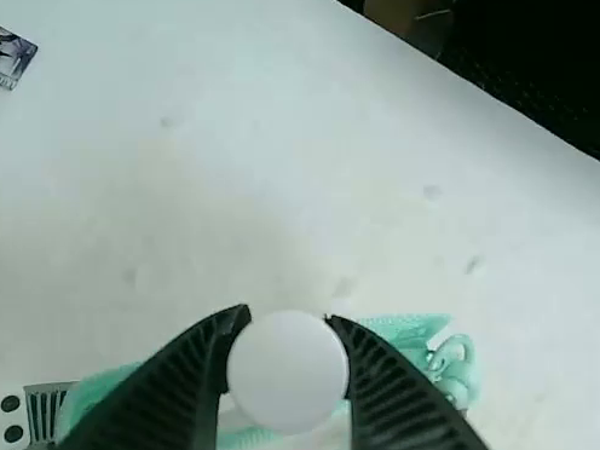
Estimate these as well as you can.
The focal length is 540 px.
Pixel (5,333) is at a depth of 369 millimetres.
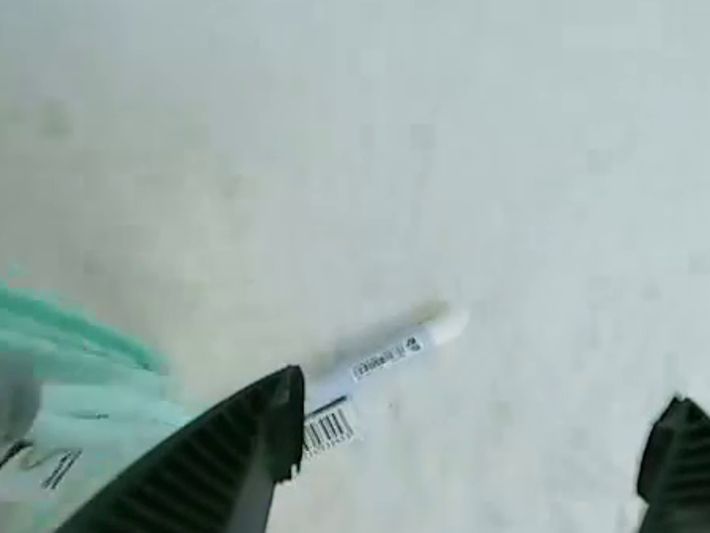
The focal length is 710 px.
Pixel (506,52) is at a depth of 301 millimetres.
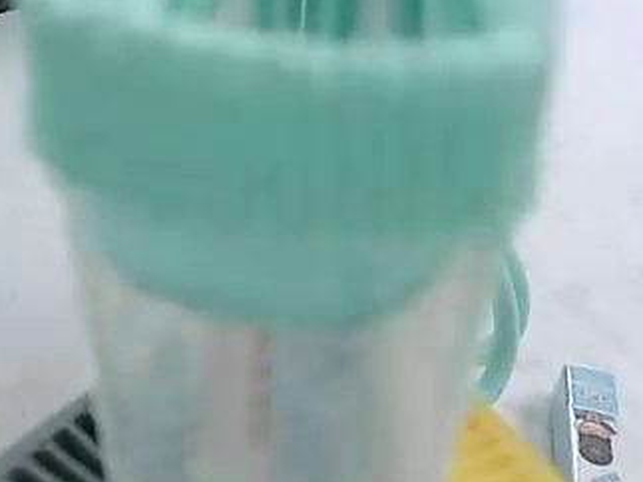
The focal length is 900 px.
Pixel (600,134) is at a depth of 416 millimetres.
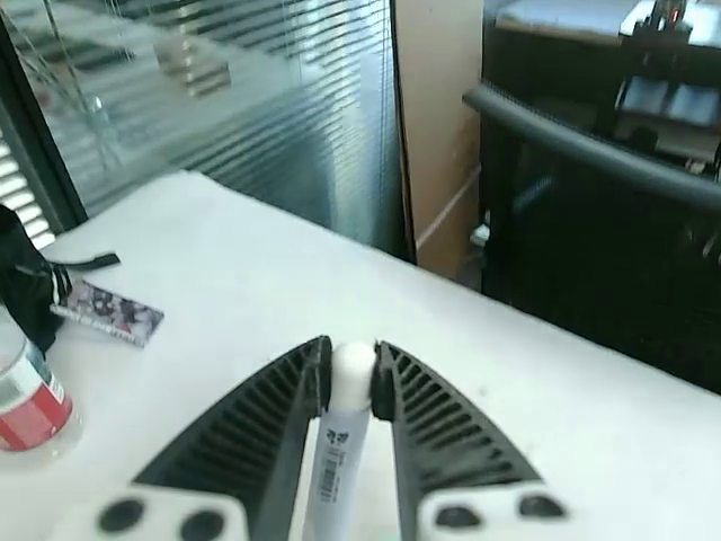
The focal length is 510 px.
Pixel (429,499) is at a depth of 80 millimetres.
